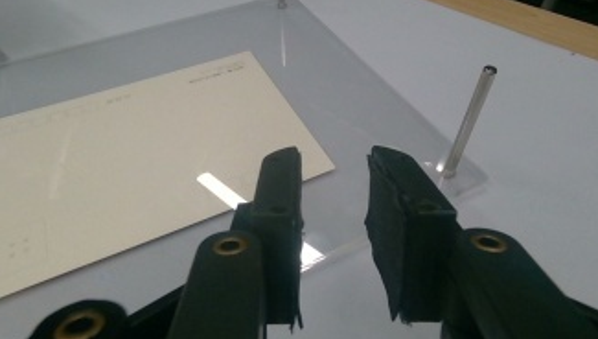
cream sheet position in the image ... [120, 163]
